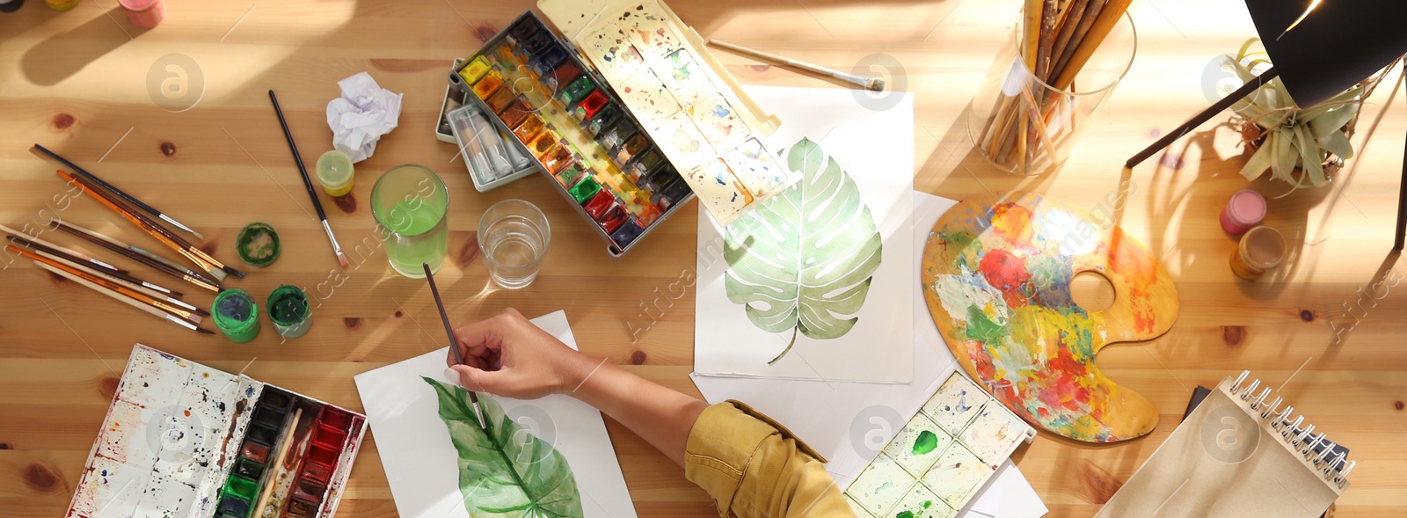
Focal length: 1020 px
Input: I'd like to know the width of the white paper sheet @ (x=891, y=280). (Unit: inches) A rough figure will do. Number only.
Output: 8
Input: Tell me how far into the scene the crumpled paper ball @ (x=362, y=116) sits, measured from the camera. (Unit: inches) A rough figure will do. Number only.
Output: 37
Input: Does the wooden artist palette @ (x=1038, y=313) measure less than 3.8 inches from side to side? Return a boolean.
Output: False
